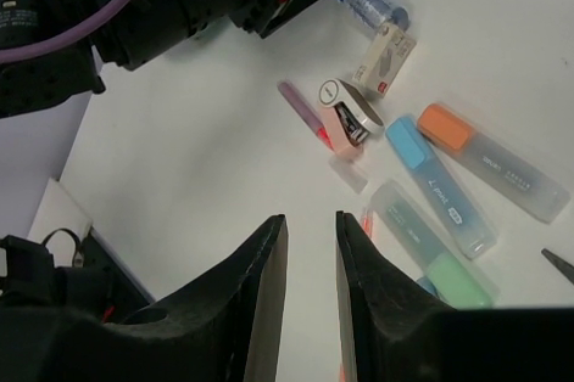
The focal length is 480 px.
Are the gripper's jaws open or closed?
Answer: Partly open
Is the gripper going to be short of the spot near (302, 112) even after moving 0.17 metres in the direction it points?
Answer: Yep
How far is the spot near (349, 112) from the end effector fingertips?
Answer: 0.251 metres
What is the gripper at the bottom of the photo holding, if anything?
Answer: It isn't holding anything.
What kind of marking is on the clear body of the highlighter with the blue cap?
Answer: Printed lettering
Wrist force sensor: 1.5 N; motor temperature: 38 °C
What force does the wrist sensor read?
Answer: 1.5 N
